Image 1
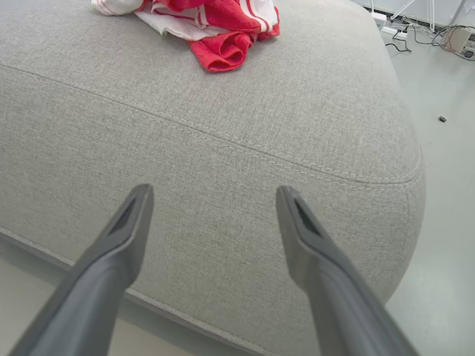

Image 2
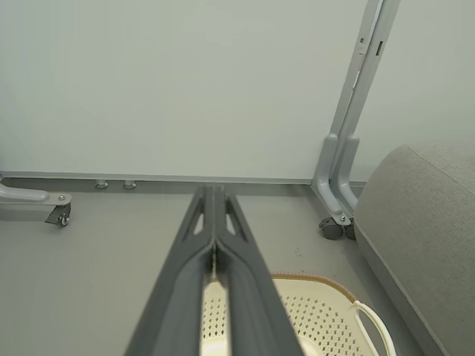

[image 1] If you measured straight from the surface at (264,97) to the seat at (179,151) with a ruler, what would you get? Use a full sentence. The straight-line distance between the surface at (264,97) and the seat at (179,151) is 9 cm.
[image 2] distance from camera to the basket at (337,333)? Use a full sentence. The estimated depth of the basket at (337,333) from the camera is 54 cm.
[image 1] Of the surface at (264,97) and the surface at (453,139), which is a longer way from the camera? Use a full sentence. Between the surface at (264,97) and the surface at (453,139), the greater distance from the camera belongs to the surface at (453,139).
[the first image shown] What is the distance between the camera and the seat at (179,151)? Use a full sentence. The camera sees the seat at (179,151) at a depth of 24 cm.
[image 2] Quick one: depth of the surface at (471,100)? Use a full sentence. The picture puts the surface at (471,100) at a depth of 94 cm.
